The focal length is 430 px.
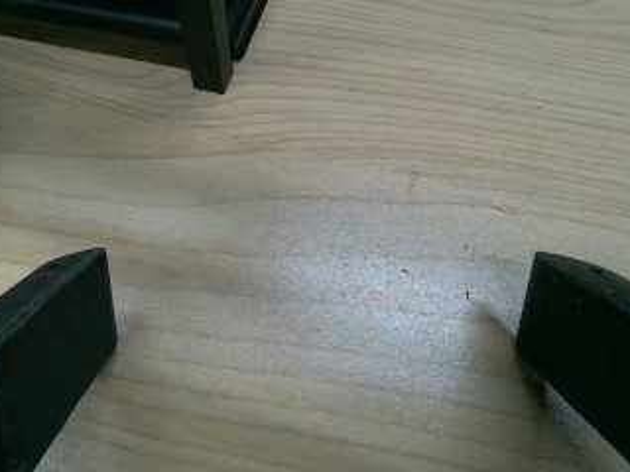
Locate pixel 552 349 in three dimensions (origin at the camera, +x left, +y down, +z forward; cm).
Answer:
(-4.9, 2.3, 9.3)

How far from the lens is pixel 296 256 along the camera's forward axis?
5.77 inches

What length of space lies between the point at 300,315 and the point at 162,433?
5.4 cm

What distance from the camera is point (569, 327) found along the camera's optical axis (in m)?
0.09

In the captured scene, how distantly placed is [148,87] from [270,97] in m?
0.05

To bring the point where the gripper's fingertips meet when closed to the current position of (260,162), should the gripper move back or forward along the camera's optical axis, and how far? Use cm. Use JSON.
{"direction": "forward", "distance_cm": 4.7}

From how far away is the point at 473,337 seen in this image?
0.456 feet

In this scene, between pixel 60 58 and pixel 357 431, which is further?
pixel 60 58

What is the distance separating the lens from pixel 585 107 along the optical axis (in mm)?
176

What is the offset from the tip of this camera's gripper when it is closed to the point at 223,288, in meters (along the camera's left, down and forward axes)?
(0.029, 0.011, 0.028)

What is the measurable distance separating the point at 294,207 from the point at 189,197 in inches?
1.51

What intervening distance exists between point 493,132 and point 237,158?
9.8 centimetres

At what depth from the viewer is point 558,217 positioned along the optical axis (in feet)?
0.51

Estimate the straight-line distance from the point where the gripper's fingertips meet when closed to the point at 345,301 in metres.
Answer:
0.03

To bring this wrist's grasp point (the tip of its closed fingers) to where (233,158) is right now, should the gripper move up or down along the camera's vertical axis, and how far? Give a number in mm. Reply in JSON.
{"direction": "up", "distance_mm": 36}

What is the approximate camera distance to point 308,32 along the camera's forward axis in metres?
0.19

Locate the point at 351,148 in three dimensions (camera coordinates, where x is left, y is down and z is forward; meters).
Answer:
(-0.013, -0.033, 0.164)

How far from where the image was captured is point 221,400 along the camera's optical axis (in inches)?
5.02

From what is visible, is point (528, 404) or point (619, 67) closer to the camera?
point (528, 404)

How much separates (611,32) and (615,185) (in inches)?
3.05

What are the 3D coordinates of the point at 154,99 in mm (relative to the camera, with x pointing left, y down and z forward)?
(66, -56, 169)

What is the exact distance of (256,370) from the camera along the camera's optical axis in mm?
131

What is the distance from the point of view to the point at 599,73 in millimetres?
184
